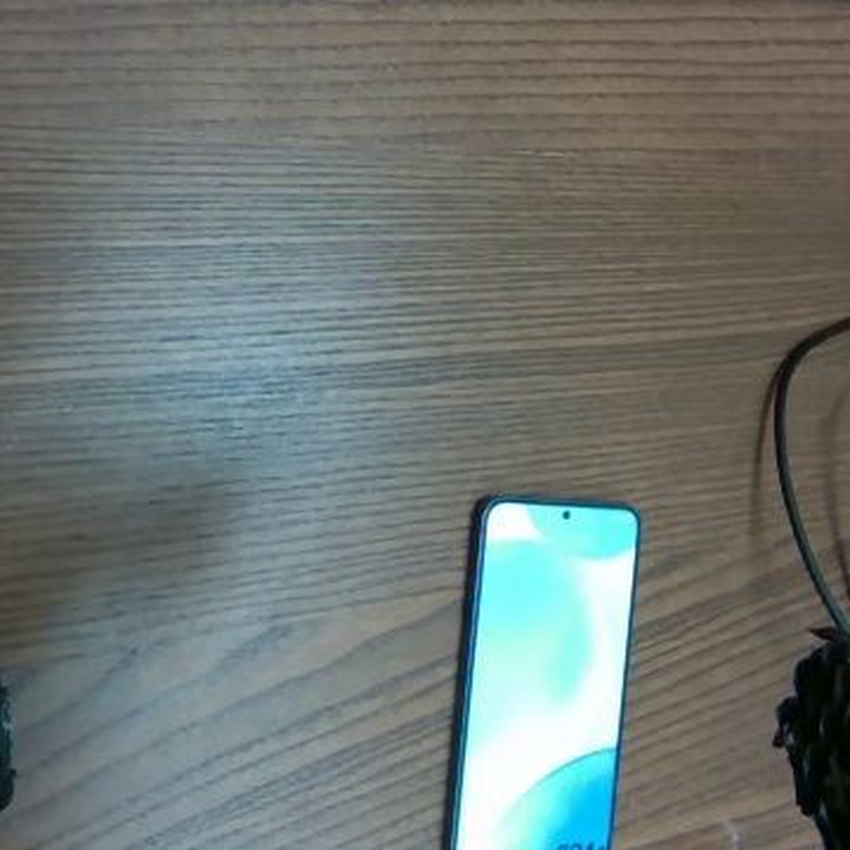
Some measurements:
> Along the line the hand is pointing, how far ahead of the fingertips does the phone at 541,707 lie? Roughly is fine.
154 millimetres
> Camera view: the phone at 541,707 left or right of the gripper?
right
